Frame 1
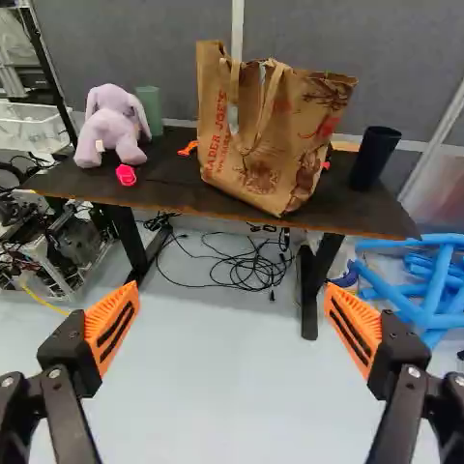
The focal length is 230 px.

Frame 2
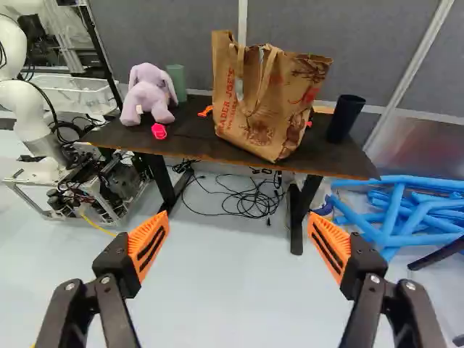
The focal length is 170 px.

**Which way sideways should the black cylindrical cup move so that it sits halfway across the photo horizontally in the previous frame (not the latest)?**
Left.

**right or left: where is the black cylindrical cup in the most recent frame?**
Right.

